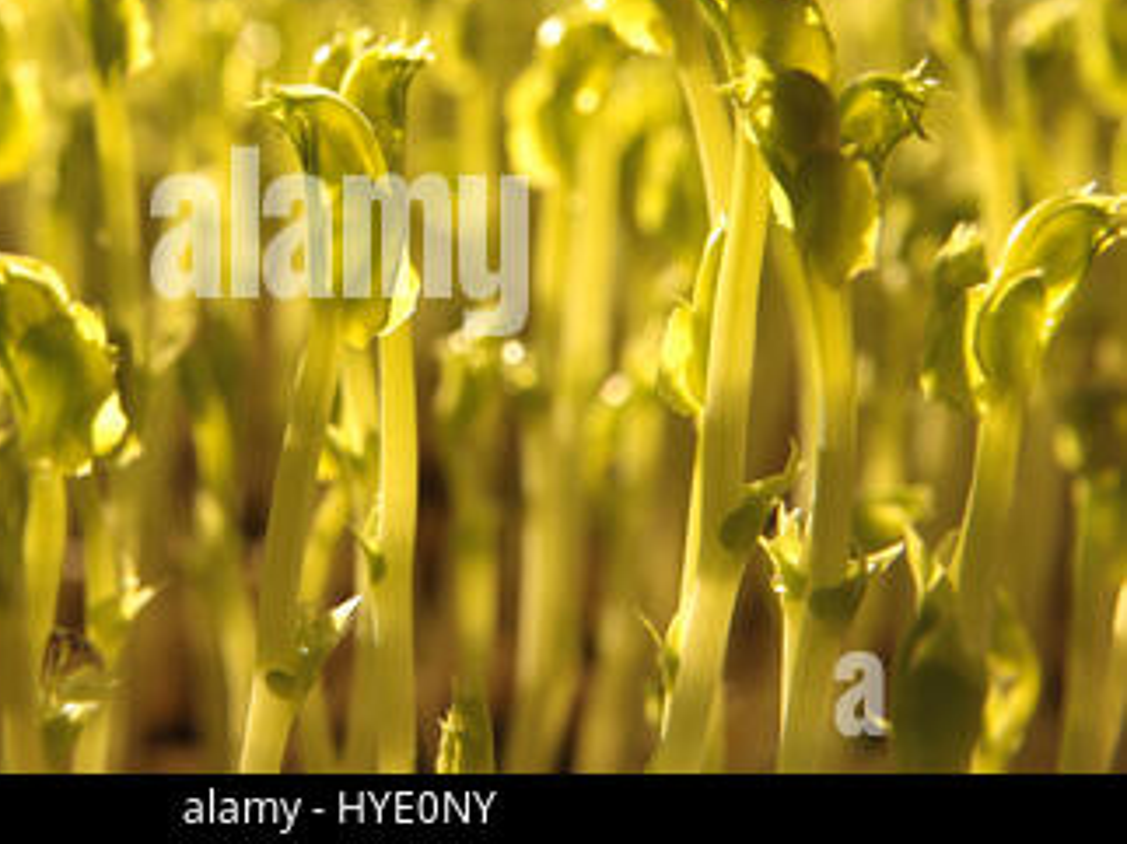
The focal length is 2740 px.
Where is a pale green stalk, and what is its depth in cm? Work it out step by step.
Position in the image: (565, 457)
Opposite edges: (537, 765), (593, 113)
Size in pixels = √((593 − 537)² + (765 − 113)²) = 654 px
Physical size ≈ 6.0 cm
Depth = focal length × physical size / size in pixels = 2740 × 6.0 / 654 = 25.1 cm
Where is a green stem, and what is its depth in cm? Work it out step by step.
Position in the image: (719, 471)
Opposite edges: (684, 765), (747, 134)
Size in pixels = √((747 − 684)² + (765 − 134)²) = 634 px
Physical size ≈ 4.4 cm
Depth = focal length × physical size / size in pixels = 2740 × 4.4 / 634 = 19.0 cm
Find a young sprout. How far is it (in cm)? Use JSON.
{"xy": [698, 29], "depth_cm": 19.3}
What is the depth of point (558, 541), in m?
0.255
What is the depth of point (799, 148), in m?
0.175
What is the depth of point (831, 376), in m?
0.185
